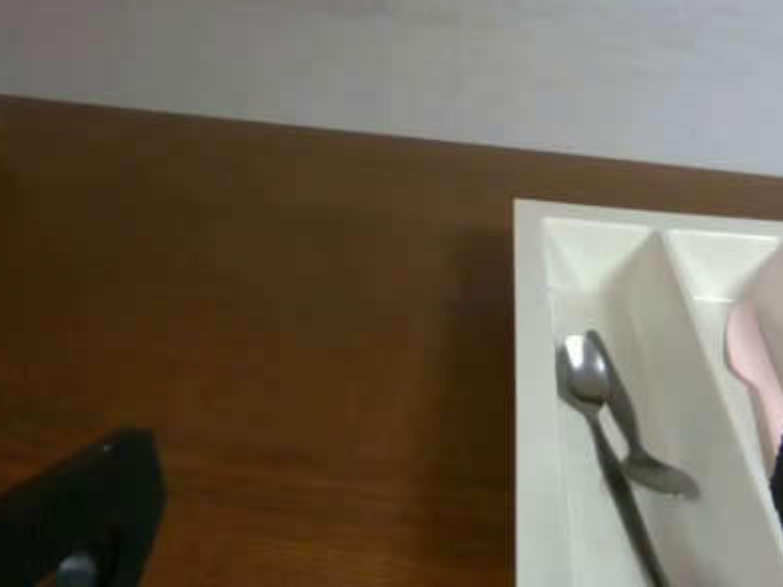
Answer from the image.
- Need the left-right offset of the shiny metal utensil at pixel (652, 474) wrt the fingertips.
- 8.2 centimeters to the right.
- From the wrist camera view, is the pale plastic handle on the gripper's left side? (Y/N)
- N.
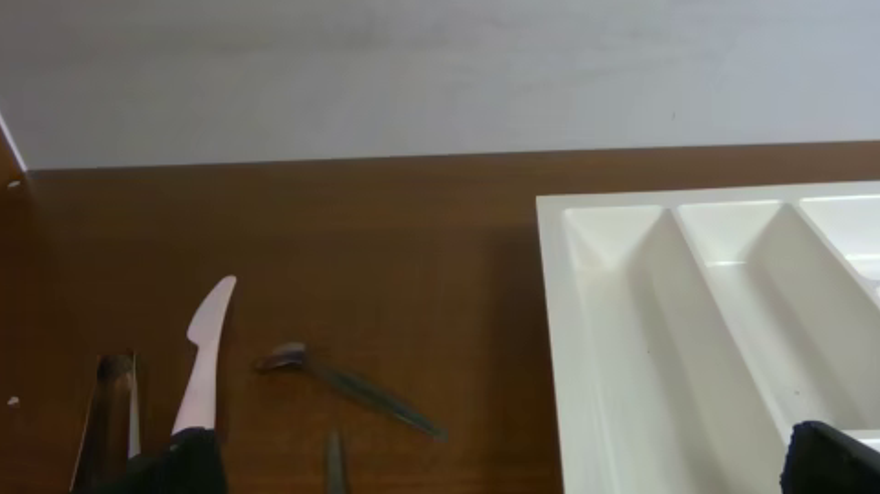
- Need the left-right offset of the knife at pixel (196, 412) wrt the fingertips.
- 17.3 centimeters to the left.
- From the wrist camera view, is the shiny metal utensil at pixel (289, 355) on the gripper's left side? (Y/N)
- Y.
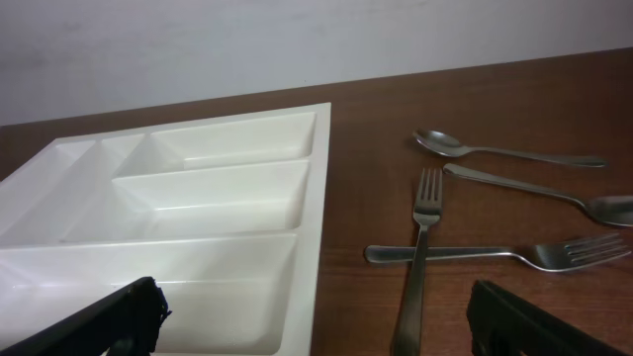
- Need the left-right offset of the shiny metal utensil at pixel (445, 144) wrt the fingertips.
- 15.9 centimeters to the right.
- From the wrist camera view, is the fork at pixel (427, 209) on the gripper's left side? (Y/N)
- N.
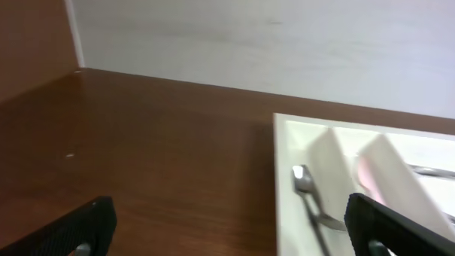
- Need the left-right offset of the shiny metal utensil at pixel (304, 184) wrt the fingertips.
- 9.8 centimeters to the right.
